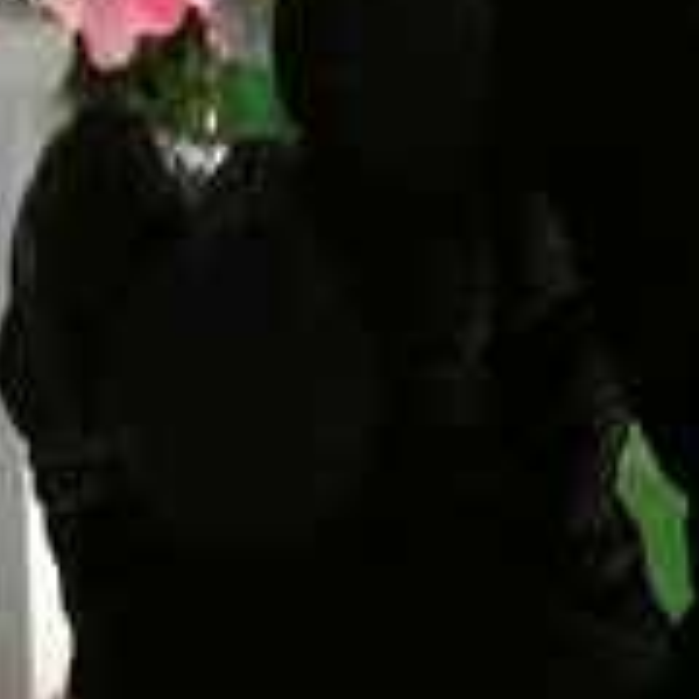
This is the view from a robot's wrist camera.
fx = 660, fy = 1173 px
How far does the point at (247,90) lie from the point of view of this shot? Roughly is fine.
Answer:
The point at (247,90) has a depth from the camera of 1.5 m.
Which has more distance from the camera: the point at (241,84) or the point at (26,573)?
Answer:
Of the point at (26,573) and the point at (241,84), the more remote from the camera is the point at (26,573).
Tell me how far it is between the point at (43,66) and the point at (247,90). Roughly is fine.
Answer:
The real-world distance between the point at (43,66) and the point at (247,90) is approximately 1.6 m.
The point at (183,61): more than 1 m from the lens or not?
Answer:
yes
the depth at the point at (43,66)? Roughly is fine.
Answer:
In camera coordinates, the point at (43,66) has a depth of 2.7 m.
